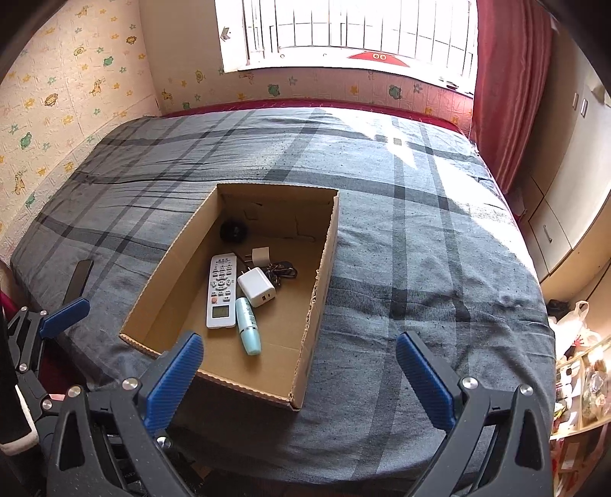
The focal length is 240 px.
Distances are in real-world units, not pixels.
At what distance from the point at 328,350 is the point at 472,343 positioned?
0.768 feet

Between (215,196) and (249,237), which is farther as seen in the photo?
(249,237)

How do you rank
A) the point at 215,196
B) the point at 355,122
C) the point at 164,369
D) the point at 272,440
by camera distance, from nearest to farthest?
1. the point at 164,369
2. the point at 272,440
3. the point at 215,196
4. the point at 355,122

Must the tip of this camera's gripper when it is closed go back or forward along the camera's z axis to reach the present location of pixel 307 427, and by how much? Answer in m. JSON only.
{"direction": "forward", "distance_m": 0.117}

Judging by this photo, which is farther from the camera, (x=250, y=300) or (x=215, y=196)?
(x=215, y=196)

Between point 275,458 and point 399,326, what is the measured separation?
0.258 metres

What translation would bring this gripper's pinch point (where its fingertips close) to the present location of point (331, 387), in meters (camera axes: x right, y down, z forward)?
(0.038, 0.122, 0.149)

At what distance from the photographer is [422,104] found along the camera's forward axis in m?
0.953

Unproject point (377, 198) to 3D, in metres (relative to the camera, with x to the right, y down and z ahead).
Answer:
(0.172, -0.151, 0.501)

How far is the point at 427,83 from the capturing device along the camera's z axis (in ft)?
2.758

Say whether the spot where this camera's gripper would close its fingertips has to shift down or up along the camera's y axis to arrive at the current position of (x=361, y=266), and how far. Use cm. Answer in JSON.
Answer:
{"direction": "up", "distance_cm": 3.5}

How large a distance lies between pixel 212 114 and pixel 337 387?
47.47 inches

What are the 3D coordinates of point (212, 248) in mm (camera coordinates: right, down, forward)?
(-161, -31, 406)

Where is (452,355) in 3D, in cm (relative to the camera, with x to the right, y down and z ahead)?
(22.4, 13.3, 27.9)

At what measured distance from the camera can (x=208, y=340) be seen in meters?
0.326

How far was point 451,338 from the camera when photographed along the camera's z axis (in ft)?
0.968

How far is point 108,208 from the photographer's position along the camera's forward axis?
22.56 inches

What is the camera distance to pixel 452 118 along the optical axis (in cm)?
94.4

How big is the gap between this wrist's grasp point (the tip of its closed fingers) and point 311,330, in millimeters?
110

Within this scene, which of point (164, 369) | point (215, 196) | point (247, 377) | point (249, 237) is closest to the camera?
point (164, 369)

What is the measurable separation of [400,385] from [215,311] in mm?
288

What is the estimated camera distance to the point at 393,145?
0.660 meters

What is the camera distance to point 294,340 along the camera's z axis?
32.1 centimetres

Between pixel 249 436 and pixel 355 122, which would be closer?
pixel 249 436

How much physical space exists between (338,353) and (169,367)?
26.3 cm

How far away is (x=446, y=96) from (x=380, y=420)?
1458 mm

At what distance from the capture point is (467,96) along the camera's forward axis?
795mm
